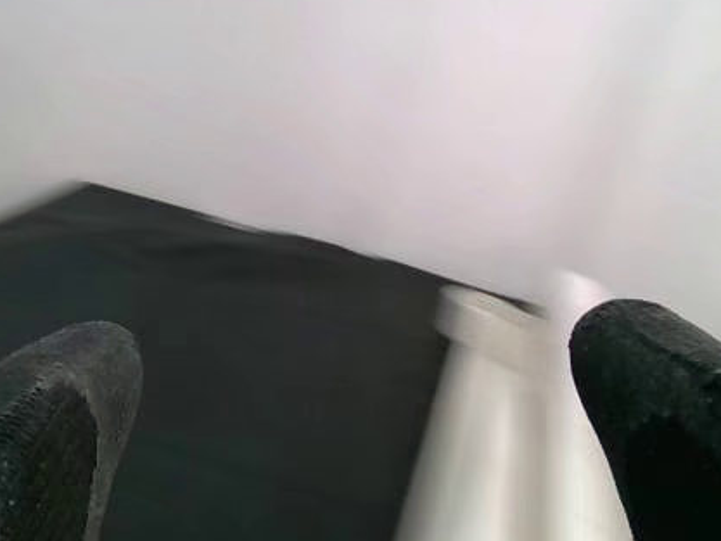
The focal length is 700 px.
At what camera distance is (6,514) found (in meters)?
0.06

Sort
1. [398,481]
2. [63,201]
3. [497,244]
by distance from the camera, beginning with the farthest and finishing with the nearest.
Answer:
[497,244] > [63,201] > [398,481]

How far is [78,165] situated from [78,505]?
801mm

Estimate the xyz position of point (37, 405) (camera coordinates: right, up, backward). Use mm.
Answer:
(-32, -14, -68)

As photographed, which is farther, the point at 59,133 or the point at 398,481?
the point at 59,133

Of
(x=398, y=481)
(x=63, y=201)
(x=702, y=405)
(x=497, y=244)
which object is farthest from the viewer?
(x=497, y=244)

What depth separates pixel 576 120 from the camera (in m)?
0.76

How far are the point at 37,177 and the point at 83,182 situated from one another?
2.42 inches

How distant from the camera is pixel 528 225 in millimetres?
803

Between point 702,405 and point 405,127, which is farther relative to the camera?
point 405,127

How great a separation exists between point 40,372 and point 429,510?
1.074ft

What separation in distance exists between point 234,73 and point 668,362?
742 millimetres

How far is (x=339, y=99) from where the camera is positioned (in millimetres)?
767

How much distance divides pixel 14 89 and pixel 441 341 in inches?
22.16

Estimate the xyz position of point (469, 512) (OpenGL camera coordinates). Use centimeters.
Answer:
(5.4, -12.2, -36.3)

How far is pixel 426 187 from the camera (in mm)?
793

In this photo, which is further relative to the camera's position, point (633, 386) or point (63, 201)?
point (63, 201)

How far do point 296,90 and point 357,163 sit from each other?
10.4 cm

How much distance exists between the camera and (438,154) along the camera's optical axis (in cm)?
78.1

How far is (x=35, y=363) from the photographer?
7.6 cm

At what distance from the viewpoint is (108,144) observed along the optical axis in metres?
0.79

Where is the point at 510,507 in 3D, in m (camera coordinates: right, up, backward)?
(0.074, -0.118, -0.360)

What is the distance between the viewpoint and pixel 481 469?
400 millimetres
